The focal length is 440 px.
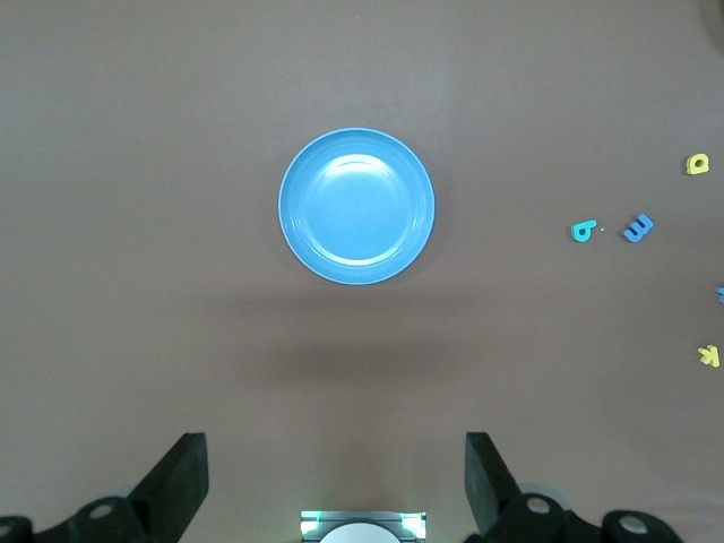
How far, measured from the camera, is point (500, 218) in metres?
0.587

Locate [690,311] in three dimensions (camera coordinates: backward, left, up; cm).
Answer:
(-61.8, -46.3, -5.0)

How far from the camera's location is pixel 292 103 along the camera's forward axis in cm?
55.3

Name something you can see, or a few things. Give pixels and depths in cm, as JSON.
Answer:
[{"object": "blue plate", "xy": [355, 205], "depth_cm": 57.2}]

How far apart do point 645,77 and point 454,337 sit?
417 millimetres

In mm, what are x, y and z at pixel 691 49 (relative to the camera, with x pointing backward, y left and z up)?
(-548, -411, 286)

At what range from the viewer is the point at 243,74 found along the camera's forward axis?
1.787 feet

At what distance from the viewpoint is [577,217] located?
58.8 centimetres

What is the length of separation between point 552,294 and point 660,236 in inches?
6.46

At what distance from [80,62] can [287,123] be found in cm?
26.4

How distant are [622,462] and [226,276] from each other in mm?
652

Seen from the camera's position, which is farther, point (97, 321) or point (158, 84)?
point (97, 321)

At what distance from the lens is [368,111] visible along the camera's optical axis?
55.6cm

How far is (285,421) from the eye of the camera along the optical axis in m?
0.641

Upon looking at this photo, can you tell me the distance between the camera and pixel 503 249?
595 mm

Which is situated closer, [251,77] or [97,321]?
[251,77]

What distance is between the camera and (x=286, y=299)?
60.4 centimetres
